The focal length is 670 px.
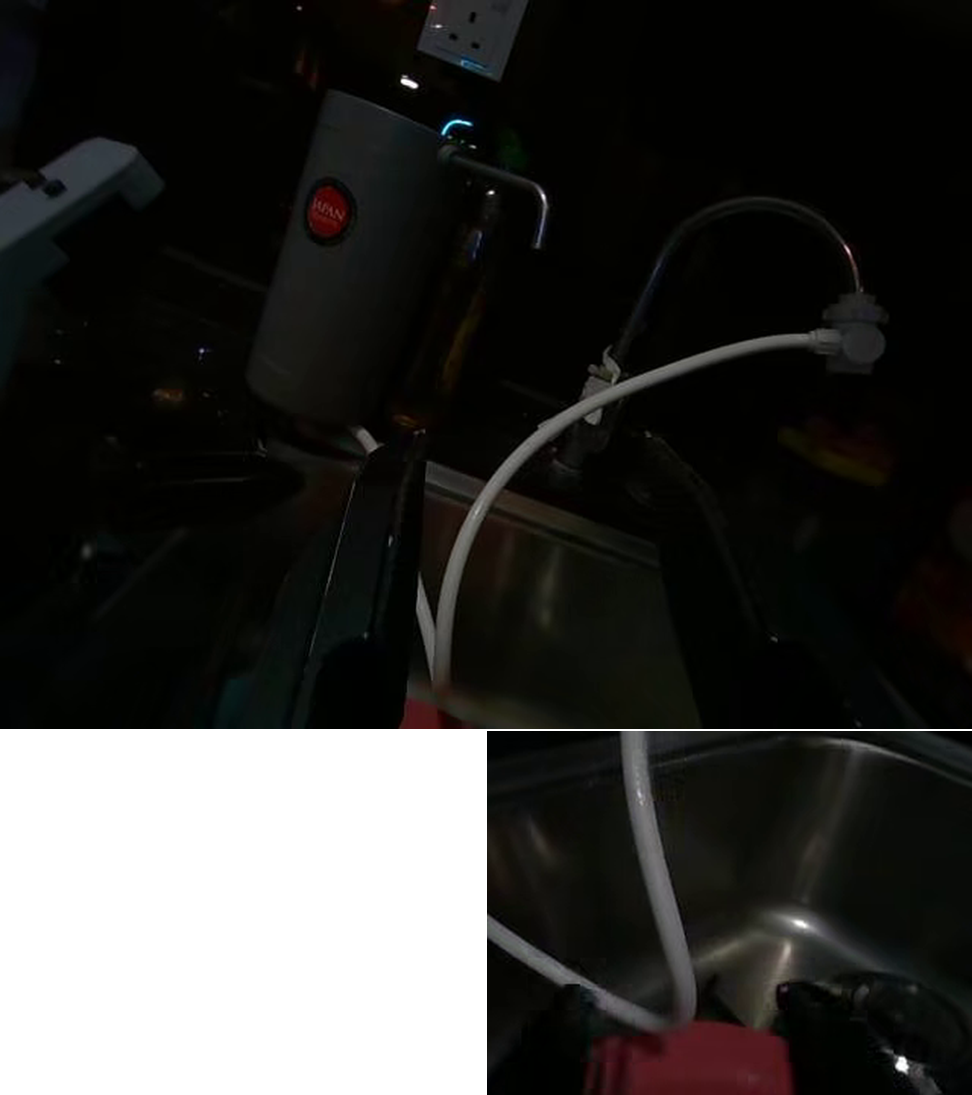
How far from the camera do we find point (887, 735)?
57.2cm

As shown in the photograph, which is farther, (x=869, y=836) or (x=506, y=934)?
(x=869, y=836)

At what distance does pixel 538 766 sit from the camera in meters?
0.38

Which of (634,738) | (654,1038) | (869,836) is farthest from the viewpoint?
(869,836)

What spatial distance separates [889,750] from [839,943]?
0.17 m

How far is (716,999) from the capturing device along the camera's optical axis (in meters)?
0.55

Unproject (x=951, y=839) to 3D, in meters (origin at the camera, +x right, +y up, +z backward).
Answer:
(0.170, 0.057, -0.546)

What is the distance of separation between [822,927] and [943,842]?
12.3 centimetres

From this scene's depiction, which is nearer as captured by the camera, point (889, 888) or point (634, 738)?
point (634, 738)

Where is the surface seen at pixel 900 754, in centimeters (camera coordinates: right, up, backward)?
(13.3, 12.6, -55.4)

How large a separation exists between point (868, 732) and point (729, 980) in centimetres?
23.7

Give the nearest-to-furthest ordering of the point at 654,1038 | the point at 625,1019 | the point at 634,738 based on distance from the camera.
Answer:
the point at 634,738 < the point at 625,1019 < the point at 654,1038

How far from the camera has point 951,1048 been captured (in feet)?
1.56

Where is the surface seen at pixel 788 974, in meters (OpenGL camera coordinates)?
(0.048, -0.053, -0.581)

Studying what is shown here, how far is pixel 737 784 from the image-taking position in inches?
19.76

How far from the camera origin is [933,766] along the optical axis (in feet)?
1.79

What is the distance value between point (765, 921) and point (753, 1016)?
97 millimetres

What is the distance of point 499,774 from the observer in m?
0.36

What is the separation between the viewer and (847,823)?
575 millimetres

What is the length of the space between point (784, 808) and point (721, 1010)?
172mm

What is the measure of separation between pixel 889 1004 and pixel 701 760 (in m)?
0.22

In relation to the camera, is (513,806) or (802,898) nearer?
(513,806)

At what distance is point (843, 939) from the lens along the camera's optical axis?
60.5 centimetres
